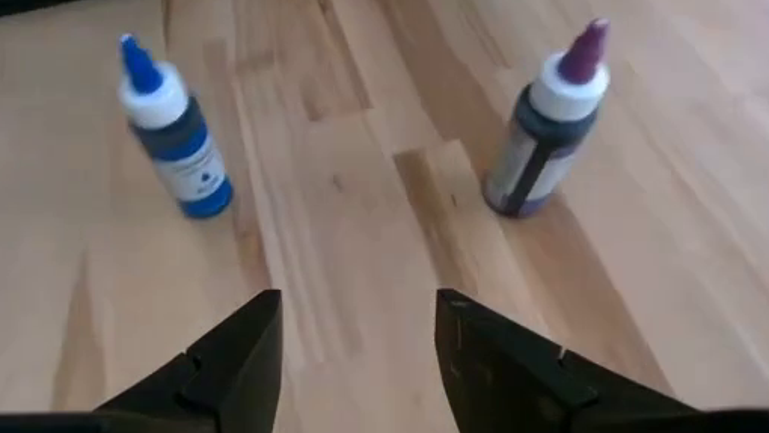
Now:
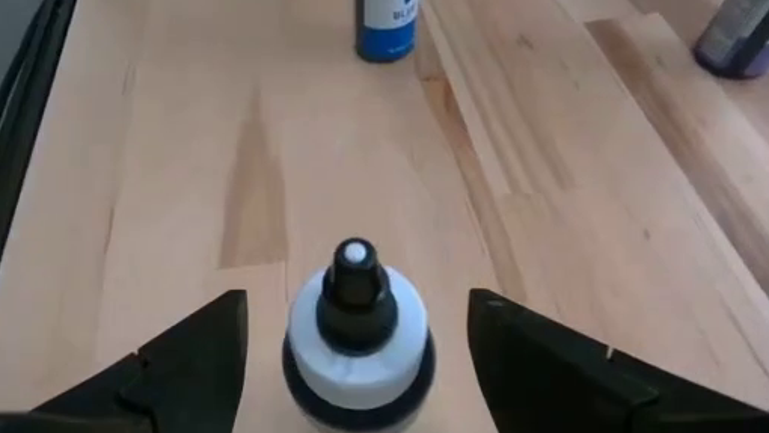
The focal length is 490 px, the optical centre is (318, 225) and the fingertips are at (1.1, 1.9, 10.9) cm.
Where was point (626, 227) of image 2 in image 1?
[401, 392]
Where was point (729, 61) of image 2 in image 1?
[504, 207]
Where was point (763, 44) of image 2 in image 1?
[524, 199]
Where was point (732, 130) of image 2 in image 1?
[500, 270]
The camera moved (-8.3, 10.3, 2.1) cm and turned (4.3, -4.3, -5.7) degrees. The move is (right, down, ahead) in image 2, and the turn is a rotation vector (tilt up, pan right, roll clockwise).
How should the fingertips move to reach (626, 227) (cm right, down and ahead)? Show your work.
Match in image 1: (401, 392)
Lens distortion: small
With the camera's turn undone = (401, 392) rotated by (-4.3, 4.3, 5.7) degrees = (423, 447)
Parallax in y = 447 − 227 = 220 px
Pixels from centre = 447 − 225 = 222 px
Depth = (focal length × move down − pixels from centre × move ahead) ÷ parallax = (490 × 10.3 − 222 × 2.1) ÷ 220 = (5047 − 466.2) ÷ 220 = 4580.8 ÷ 220 = 20.8 cm
Right of the camera = (x − centre x) × depth ÷ focal length = (626 − 318) × 20.8 ÷ 490 = 13.1 cm
Down from the camera = (y − centre y) × depth ÷ focal length = (227 − 225) × 20.8 ÷ 490 = 0.1 cm
From the fingertips = (right, down, depth) − fingertips = (13.1, 0.1, 20.8) − (1.1, 1.9, 10.9) = (12.0, -1.8, 9.9) cm
Between the fingers? no
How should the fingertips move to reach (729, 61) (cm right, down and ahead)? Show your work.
Match in image 1: (504, 207)
Lens distortion: small
With the camera's turn undone = (504, 207) rotated by (-4.3, 4.3, 5.7) degrees = (547, 265)
Parallax in y = 265 − 61 = 204 px
Pixels from centre = 265 − 225 = 40 px
Depth = (focal length × move down − pixels from centre × move ahead) ÷ parallax = (490 × 10.3 − 40 × 2.1) ÷ 204 = (5047 − 84) ÷ 204 = 4963 ÷ 204 = 24.3 cm
Right of the camera ≈ 20.6 cm
Down from the camera ≈ -8.3 cm
From the fingertips = (right, down, depth) − fingertips = (20.6, -8.3, 24.3) − (1.1, 1.9, 10.9) = (19.5, -10.2, 13.4) cm
Between the fingers? no
